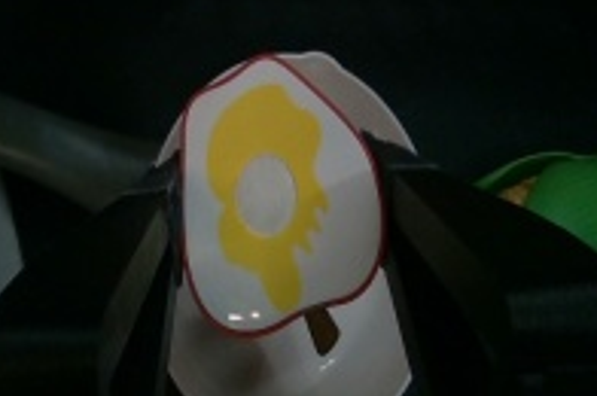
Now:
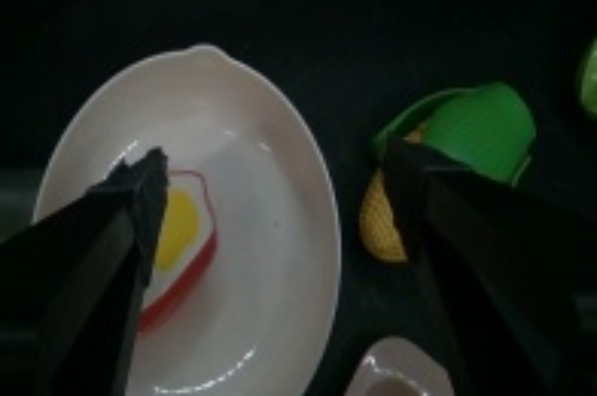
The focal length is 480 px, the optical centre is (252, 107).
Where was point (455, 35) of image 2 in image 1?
[563, 99]
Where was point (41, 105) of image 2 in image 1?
[158, 86]
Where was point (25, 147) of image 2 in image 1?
[140, 123]
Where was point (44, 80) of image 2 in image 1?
[162, 64]
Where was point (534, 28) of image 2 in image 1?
out of view
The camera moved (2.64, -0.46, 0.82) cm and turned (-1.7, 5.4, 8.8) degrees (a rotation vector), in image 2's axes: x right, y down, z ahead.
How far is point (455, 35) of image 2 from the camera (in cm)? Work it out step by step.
Same point in image 1: (563, 99)
Lens distortion: small, but non-square pixels can throw off triangulation
Estimated depth ≈ 23.8 cm
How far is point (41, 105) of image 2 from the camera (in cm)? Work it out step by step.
Same point in image 1: (158, 86)
Lens distortion: small
Without the rotation = (158, 86) rotated by (1.7, -5.4, -8.8) degrees = (107, 90)
Parallax in x = 107 - 41 = 66 px
Pixels from centre = 107 - 252 = -145 px
Depth = (focal length * move right - pixels from centre * move ahead) / parallax = (480 * 2.64 - (-145) * 0.82) / 66 = (1267.2 - (-118.9)) / 66 = 1386.1 / 66 = 21.0 cm
